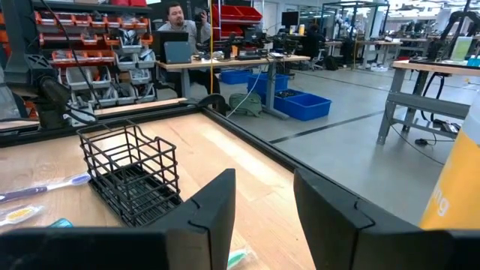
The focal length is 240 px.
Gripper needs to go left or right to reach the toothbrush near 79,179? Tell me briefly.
That's left.
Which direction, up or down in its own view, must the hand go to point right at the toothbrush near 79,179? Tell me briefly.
Down, in the image.
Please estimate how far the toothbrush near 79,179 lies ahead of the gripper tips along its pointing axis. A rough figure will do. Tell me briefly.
The toothbrush near 79,179: 10 inches.
